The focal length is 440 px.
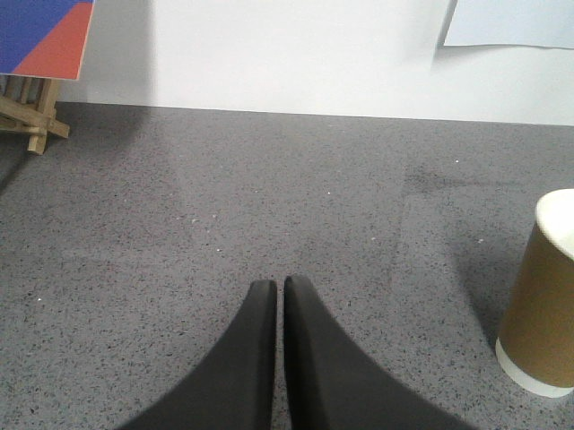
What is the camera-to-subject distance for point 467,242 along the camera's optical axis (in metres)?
0.439

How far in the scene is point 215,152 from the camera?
22.36 inches

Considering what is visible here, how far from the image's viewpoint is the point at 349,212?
0.467m

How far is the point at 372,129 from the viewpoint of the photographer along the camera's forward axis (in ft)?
2.060

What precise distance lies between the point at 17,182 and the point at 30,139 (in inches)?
2.59

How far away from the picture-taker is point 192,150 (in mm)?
570

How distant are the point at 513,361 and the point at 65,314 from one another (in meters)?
0.341

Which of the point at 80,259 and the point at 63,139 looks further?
the point at 63,139

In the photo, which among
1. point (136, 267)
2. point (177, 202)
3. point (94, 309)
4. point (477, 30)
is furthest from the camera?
point (477, 30)

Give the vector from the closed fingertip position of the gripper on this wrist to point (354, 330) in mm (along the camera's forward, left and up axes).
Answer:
(224, -60, -75)

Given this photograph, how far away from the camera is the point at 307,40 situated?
0.619 meters

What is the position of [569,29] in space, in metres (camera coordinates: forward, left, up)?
(0.581, -0.382, 0.217)

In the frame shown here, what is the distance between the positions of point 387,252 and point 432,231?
0.062 meters

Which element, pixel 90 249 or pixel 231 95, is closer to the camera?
pixel 90 249

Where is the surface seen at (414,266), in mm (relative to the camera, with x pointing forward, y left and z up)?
(406, -126, -66)

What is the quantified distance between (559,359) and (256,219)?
0.274 metres

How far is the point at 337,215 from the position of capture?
1.517ft

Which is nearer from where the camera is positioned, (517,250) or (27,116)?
(517,250)

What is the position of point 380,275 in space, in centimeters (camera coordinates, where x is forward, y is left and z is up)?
(39.5, -9.3, -7.2)

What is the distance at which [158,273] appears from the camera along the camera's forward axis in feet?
1.302

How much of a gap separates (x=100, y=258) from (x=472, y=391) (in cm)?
32.4

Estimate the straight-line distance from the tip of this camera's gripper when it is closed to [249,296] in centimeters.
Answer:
2.0

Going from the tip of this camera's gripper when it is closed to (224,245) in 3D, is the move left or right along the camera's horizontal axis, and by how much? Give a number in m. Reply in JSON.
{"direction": "left", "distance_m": 0.049}

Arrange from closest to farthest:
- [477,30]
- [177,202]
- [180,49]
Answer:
1. [177,202]
2. [477,30]
3. [180,49]

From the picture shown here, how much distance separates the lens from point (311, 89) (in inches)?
26.00

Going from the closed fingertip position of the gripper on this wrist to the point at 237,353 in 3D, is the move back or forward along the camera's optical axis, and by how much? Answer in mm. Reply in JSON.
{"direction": "back", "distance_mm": 40}

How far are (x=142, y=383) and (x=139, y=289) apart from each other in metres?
0.092
